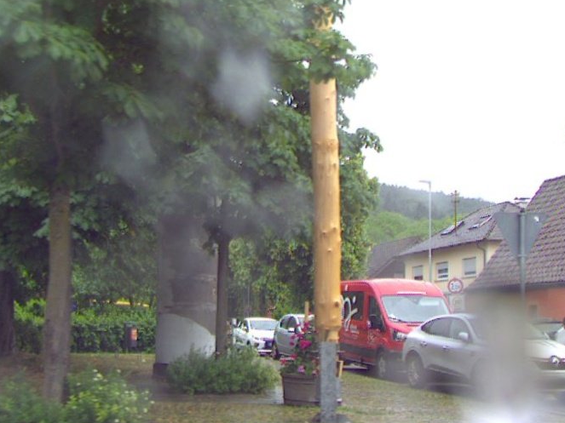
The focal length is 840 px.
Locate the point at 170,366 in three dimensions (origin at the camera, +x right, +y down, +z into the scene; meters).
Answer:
(-1.94, 2.56, 14.13)

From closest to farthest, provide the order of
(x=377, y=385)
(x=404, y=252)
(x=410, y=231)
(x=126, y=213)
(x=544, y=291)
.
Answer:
(x=377, y=385) < (x=126, y=213) < (x=544, y=291) < (x=404, y=252) < (x=410, y=231)

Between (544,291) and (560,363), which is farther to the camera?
(544,291)

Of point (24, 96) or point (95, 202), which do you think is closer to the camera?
point (24, 96)

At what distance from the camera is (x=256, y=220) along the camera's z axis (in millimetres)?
16280

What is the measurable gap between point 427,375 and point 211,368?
21.3ft

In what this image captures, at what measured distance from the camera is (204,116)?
33.0 feet

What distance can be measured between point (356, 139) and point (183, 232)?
13.3 ft

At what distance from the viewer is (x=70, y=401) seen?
8060 millimetres

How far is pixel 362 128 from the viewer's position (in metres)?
15.7

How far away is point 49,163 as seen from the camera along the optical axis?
848cm

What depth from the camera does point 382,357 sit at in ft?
66.7

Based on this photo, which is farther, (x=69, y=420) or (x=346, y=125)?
(x=346, y=125)

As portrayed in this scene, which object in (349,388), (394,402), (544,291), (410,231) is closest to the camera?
(394,402)

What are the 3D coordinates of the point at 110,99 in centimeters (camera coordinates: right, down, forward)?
(-142, -88, 684)

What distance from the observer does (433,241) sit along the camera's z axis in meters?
61.0

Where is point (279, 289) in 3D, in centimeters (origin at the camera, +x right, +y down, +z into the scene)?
(-38, 587, 6515)

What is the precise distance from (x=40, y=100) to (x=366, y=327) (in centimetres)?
1417

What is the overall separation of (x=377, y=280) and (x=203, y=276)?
18.8 feet

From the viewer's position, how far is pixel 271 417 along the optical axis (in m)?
10.4

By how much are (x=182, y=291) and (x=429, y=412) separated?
688 centimetres

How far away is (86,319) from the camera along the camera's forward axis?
84.6 ft

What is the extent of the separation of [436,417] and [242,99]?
5.19m
